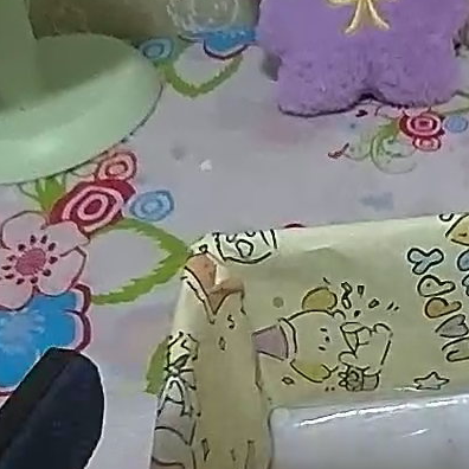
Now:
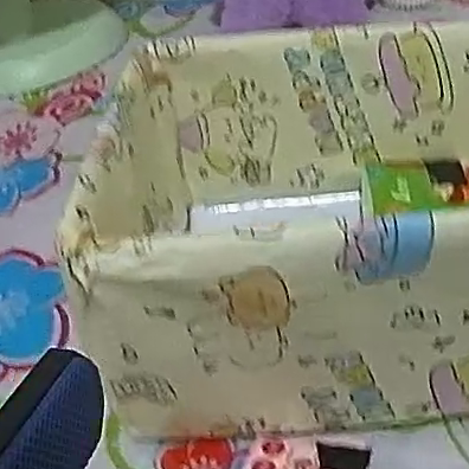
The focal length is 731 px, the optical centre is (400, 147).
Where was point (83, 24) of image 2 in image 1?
[105, 81]
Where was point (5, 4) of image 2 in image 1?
[7, 57]
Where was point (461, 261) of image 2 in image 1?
out of view
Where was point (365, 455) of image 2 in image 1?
out of view
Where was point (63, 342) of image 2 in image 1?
out of view
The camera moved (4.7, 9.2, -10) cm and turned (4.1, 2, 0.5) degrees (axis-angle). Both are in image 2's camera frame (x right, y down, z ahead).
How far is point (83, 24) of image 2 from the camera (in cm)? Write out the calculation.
Match in image 1: (105, 81)
Lens distortion: too large to triangulate
Estimated depth ≈ 56.0 cm
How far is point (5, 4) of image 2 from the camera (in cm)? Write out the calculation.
Match in image 1: (7, 57)
Lens distortion: too large to triangulate
Estimated depth ≈ 52.0 cm
